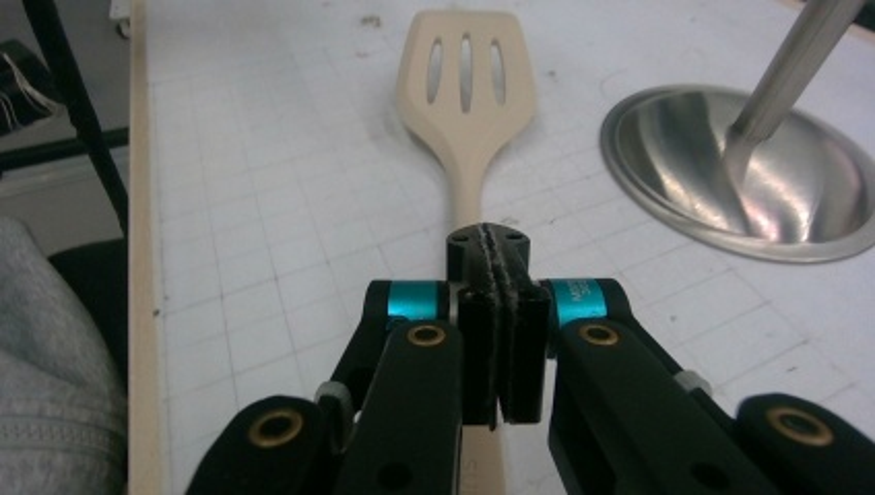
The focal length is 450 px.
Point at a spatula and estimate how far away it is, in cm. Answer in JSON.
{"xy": [465, 81], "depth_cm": 27.0}
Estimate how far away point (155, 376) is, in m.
0.170
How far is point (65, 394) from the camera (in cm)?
18.9
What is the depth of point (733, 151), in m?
0.244
